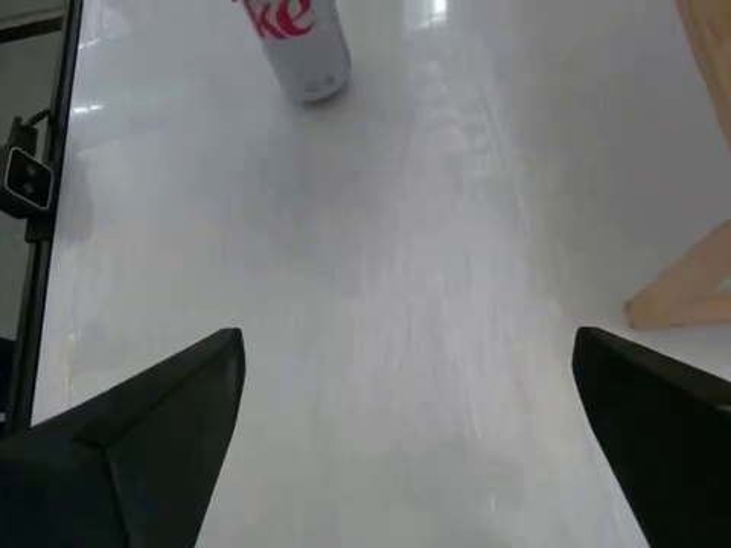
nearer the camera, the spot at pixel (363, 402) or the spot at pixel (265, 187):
spot at pixel (363, 402)
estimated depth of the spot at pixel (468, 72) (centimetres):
42.9
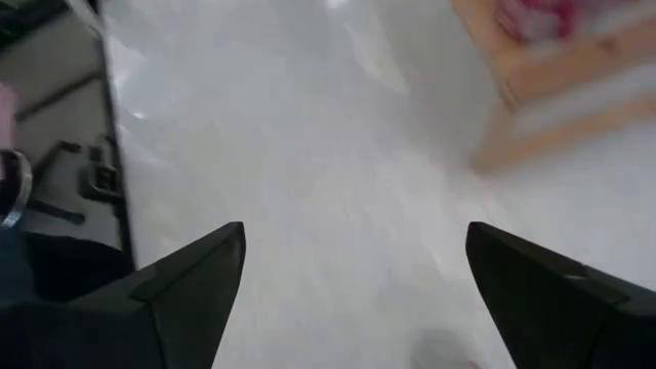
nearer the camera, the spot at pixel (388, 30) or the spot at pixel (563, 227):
spot at pixel (563, 227)
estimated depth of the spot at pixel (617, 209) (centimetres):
31.8
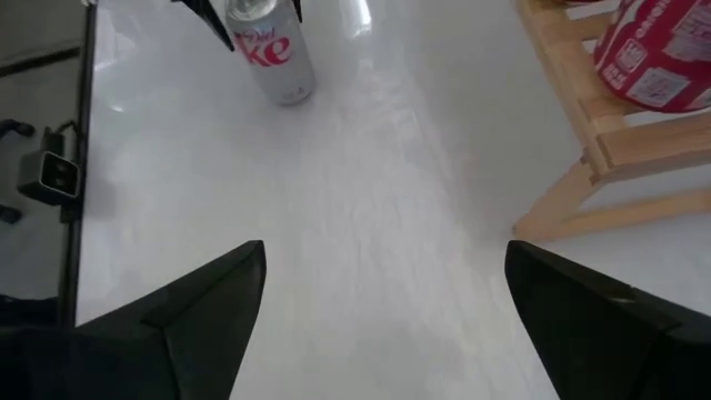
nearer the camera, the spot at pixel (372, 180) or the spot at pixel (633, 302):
spot at pixel (633, 302)
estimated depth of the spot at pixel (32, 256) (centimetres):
139.6
